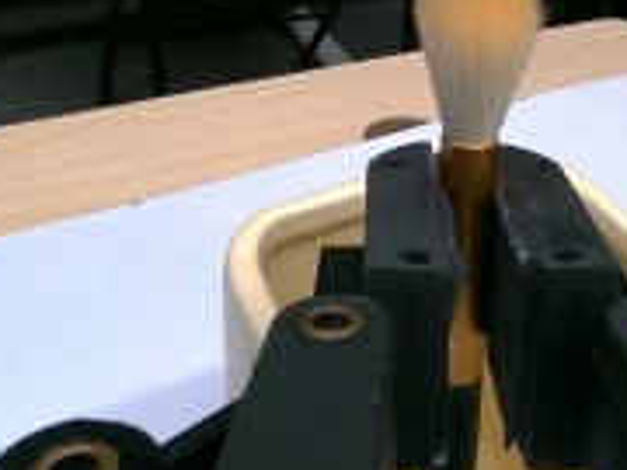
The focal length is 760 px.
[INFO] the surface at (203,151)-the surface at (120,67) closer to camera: The surface at (203,151)
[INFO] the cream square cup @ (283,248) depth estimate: 14.6 cm
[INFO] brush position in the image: (475,74)
